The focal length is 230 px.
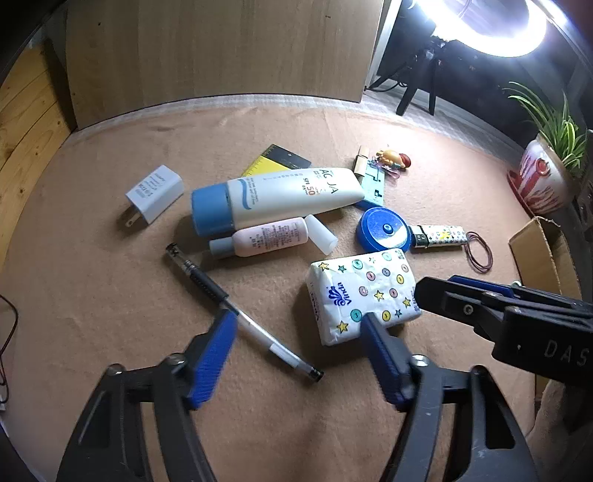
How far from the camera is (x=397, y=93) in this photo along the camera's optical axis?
0.412 m

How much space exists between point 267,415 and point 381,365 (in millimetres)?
93

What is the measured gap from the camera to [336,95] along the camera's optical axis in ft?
1.052

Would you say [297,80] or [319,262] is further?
[297,80]

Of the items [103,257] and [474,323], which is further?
[103,257]

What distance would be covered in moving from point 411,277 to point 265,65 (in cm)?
35.6

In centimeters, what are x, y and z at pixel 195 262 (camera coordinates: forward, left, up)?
(16.4, 7.9, -0.8)

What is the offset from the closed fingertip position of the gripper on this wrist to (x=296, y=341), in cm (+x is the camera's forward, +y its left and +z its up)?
(1.8, 0.0, -2.6)

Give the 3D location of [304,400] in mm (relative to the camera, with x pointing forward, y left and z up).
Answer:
(129, -5, -99)

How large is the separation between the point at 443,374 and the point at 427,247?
158mm

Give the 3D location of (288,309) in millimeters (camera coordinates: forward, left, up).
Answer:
(158, 6, -40)

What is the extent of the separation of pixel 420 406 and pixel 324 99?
405mm

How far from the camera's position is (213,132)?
0.239m

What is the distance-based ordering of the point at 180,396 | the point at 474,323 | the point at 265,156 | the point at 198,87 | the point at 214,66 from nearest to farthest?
the point at 180,396, the point at 474,323, the point at 265,156, the point at 214,66, the point at 198,87

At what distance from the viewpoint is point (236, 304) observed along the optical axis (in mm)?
154

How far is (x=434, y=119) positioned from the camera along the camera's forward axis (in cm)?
38.0

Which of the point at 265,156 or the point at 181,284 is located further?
the point at 265,156

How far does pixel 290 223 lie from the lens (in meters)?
0.166

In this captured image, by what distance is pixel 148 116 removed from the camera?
0.255 meters

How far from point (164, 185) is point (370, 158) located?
0.739 ft

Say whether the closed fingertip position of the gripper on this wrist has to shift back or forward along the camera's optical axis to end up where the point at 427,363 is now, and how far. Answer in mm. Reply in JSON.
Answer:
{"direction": "back", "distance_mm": 62}

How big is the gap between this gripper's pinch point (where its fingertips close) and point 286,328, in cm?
2.8

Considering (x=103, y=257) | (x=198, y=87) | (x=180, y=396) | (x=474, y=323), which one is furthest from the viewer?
(x=198, y=87)

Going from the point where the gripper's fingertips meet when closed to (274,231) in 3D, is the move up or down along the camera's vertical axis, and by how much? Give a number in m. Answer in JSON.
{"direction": "up", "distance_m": 0.049}

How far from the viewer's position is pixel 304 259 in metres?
0.177

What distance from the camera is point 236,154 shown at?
22.3 centimetres

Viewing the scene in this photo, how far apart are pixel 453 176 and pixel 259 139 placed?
0.281m
